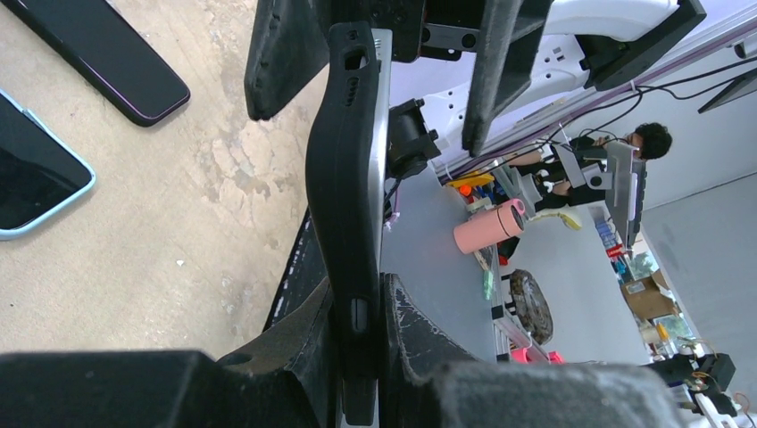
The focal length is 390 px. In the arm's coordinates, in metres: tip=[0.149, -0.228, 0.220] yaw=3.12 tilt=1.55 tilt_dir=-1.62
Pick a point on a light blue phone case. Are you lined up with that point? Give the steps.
Light blue phone case: at (12, 234)
Going straight down, the gripper lands at: (119, 387)
Offset right in the picture: about -0.095 m
Offset up in the picture: about 0.064 m
Picture right, in the arm's axes = (cos(yaw), sin(yaw)) = (cos(3.12), sin(3.12)) = (-1.000, 0.022)
Picture up, in the arm's axes = (-sin(yaw), cos(yaw)) = (-0.022, -1.000)
Move = offset right * picture right + offset up * picture up = -0.095 * (-1.000, 0.022) + 0.064 * (-0.022, -1.000) = (0.094, -0.066) m
Goal = tip + move = (0.149, -0.228) + (0.094, -0.066) = (0.243, -0.294) m
Length of the move = sqrt(0.094^2 + (-0.066)^2) = 0.115 m
Lined up (within 0.02 m)? 0.115 >= 0.02, so no
